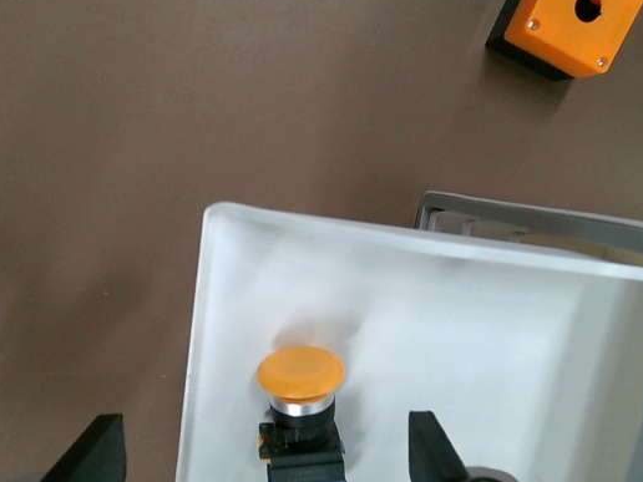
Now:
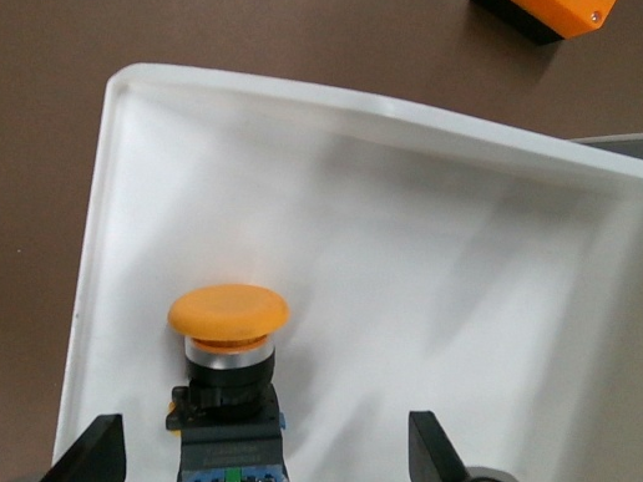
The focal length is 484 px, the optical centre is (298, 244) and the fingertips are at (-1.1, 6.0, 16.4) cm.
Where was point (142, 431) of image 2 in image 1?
[237, 456]
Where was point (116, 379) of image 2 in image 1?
[218, 420]
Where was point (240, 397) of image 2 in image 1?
[312, 435]
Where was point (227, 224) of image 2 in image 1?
[294, 302]
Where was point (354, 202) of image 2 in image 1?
[389, 279]
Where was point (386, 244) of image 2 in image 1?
[416, 308]
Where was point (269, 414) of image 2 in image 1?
[333, 444]
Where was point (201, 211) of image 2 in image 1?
[274, 294]
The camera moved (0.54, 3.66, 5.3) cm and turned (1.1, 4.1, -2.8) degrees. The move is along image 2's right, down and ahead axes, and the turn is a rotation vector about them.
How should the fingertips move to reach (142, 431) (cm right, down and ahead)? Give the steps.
Same point in image 1: (237, 456)
Lens distortion: small
Without the rotation = (237, 456) rotated by (-1.1, -4.1, 2.8) degrees = (190, 466)
Parallax in x = 190 - 142 = 48 px
Pixels from centre = 190 - 298 = -108 px
Depth = (focal length · move right - pixels from centre · move ahead) / parallax = (484 · 0.54 - (-108) · 5.3) / 48 = (261.36 - (-572.4)) / 48 = 833.76 / 48 = 17.4 cm
Right of the camera = (x - centre x) · depth / focal length = (142 - 298) · 17.4 / 484 = -5.6 cm
Down from the camera = (y - centre y) · depth / focal length = (431 - 244) · 17.4 / 484 = 6.7 cm
From the fingertips = (right, down, depth) - fingertips = (-5.6, 6.7, 17.4) - (-1.1, 6.0, 16.4) = (-4.5, 0.7, 1.0) cm
Between the fingers? maybe
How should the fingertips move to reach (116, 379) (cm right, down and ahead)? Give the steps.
Same point in image 1: (218, 420)
Lens distortion: small
Without the rotation = (218, 420) rotated by (-1.1, -4.1, 2.8) degrees = (172, 428)
Parallax in x = 172 - 116 = 56 px
Pixels from centre = 172 - 298 = -126 px
Depth = (focal length · move right - pixels from centre · move ahead) / parallax = (484 · 0.54 - (-126) · 5.3) / 56 = (261.36 - (-667.8)) / 56 = 929.16 / 56 = 16.6 cm
Right of the camera = (x - centre x) · depth / focal length = (116 - 298) · 16.6 / 484 = -6.2 cm
Down from the camera = (y - centre y) · depth / focal length = (379 - 244) · 16.6 / 484 = 4.6 cm
From the fingertips = (right, down, depth) - fingertips = (-6.2, 4.6, 16.6) - (-1.1, 6.0, 16.4) = (-5.1, -1.4, 0.2) cm
Between the fingers? no
